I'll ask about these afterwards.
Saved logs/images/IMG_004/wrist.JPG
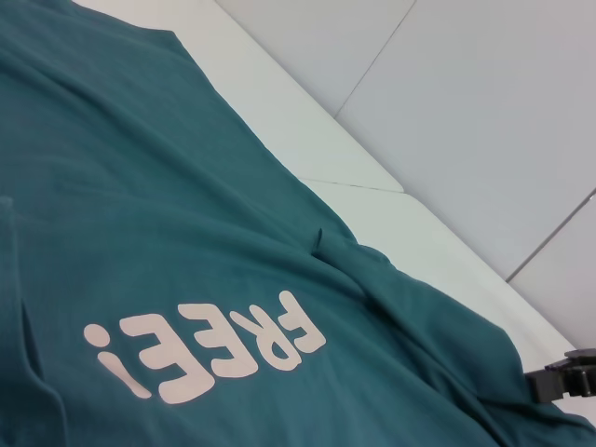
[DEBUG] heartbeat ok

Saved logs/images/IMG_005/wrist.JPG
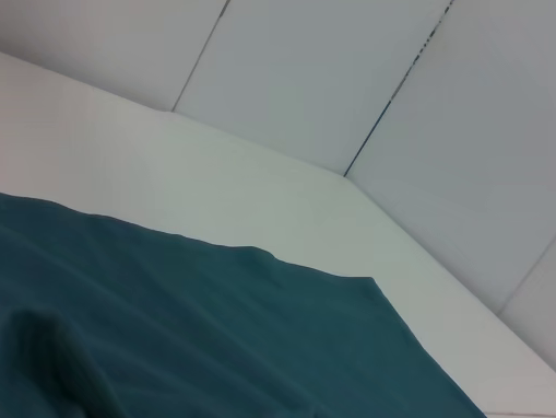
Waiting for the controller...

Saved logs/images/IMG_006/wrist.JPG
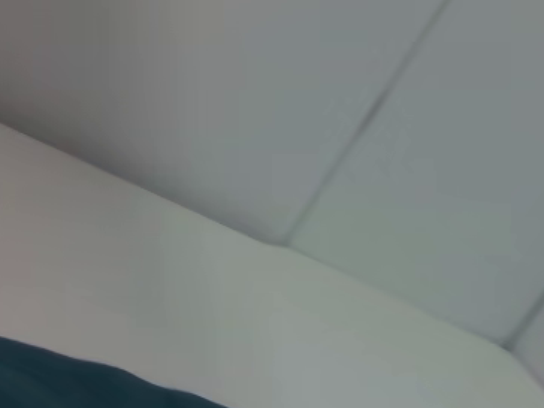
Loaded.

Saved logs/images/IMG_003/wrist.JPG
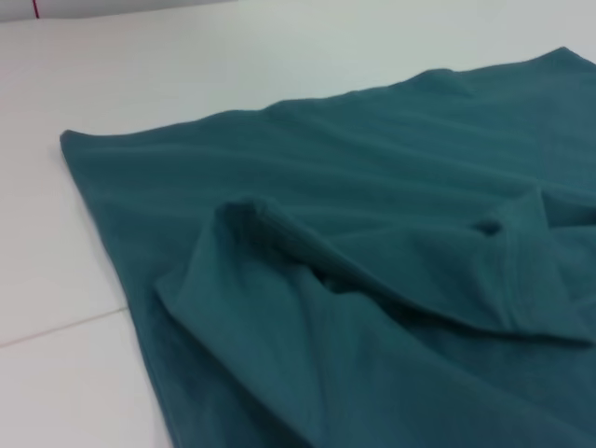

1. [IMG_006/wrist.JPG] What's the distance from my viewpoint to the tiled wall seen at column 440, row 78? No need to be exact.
Approximately 96 cm.
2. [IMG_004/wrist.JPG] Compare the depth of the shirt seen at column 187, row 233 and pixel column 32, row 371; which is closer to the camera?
Pixel column 32, row 371, I think.
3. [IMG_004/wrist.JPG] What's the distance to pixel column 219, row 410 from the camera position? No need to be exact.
It's about 28 cm away.
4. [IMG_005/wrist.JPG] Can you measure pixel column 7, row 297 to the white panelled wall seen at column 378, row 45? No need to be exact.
Roughly 82 cm in a straight line.
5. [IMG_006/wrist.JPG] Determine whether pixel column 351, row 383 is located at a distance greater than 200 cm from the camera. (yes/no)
no
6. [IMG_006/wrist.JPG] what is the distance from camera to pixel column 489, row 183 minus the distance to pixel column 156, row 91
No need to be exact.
Roughly 17 cm farther from the camera.
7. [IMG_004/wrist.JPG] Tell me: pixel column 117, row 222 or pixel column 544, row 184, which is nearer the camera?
Pixel column 117, row 222 is in front.
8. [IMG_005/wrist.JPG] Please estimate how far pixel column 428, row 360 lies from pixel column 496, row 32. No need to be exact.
Approximately 60 cm.
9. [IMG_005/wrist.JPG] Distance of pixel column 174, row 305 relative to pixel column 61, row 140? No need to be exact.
I'd say 26 cm.
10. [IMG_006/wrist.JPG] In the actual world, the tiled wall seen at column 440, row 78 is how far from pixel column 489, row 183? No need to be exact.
About 15 cm, straight-line.
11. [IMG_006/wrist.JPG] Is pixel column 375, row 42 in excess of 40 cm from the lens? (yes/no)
yes
